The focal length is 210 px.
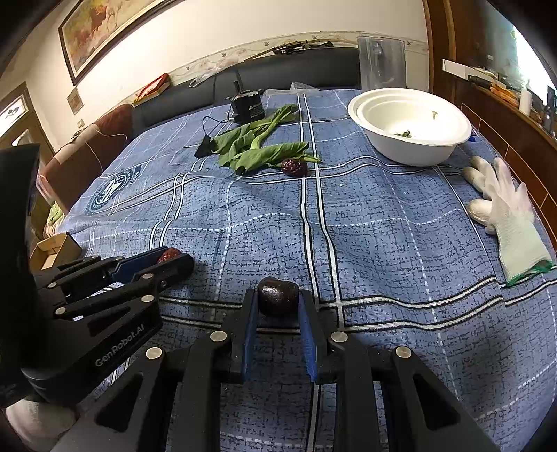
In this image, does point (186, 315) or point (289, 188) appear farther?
point (289, 188)

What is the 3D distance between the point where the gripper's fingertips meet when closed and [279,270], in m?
0.025

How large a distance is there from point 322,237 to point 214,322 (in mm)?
93

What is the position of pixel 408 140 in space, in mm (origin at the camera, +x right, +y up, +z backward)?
(118, 88, -147)

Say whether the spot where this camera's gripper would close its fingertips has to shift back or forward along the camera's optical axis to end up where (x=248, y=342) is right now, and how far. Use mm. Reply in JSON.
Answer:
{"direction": "back", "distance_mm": 55}

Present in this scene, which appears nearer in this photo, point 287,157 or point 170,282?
point 170,282

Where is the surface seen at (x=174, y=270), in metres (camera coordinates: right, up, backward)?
(-0.071, -0.022, -0.138)

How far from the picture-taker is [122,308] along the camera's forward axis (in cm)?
8.1

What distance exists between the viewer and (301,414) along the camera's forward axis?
0.286ft

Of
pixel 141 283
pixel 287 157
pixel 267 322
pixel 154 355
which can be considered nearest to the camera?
pixel 154 355

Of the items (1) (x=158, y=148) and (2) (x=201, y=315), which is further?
(1) (x=158, y=148)

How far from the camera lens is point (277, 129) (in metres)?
0.304

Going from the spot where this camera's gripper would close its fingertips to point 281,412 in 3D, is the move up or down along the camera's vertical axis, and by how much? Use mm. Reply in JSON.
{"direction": "down", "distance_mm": 58}

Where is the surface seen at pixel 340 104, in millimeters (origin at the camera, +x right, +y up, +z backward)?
(125, 258, -333)

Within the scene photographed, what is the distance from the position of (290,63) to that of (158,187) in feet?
3.503

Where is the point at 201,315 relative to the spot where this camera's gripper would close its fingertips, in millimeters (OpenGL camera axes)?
(-53, -17, -9)

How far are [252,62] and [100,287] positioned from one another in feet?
4.306

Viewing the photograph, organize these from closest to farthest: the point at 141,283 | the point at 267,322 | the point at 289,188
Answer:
1. the point at 141,283
2. the point at 267,322
3. the point at 289,188

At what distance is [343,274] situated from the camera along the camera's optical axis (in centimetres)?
12.0

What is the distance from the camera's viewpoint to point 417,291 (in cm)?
11.5

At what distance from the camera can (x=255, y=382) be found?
0.340ft

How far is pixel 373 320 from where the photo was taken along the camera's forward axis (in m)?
0.104

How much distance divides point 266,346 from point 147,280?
3.20 inches

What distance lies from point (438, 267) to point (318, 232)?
9.4 centimetres

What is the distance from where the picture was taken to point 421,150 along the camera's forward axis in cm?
15.2

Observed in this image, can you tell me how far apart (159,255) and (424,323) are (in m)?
0.198

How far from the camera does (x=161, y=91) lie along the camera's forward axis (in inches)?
42.98
